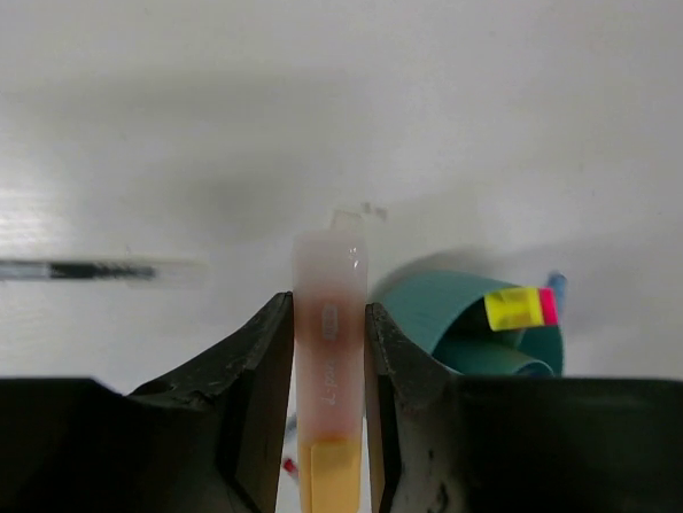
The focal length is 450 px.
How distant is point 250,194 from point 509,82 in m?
0.26

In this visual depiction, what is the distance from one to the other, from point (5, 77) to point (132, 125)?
62mm

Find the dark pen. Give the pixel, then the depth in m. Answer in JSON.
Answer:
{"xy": [72, 270], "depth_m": 0.254}

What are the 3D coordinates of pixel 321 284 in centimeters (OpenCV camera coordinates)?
(-0.6, 0.9, 14.3)

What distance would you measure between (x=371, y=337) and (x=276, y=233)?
215 mm

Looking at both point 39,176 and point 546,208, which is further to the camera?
point 546,208

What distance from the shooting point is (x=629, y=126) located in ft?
1.64

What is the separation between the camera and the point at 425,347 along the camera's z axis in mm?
278

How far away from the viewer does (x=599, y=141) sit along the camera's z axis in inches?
18.76

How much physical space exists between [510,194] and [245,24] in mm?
274

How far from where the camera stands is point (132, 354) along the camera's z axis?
0.923ft

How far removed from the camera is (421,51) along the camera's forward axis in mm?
351

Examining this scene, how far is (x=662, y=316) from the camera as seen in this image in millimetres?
602

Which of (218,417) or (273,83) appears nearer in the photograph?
(218,417)

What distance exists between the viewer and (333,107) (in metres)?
0.32

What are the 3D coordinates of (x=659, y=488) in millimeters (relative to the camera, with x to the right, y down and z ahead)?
(21, 15, 29)

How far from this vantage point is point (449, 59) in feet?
1.20

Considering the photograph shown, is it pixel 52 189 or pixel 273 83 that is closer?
pixel 52 189
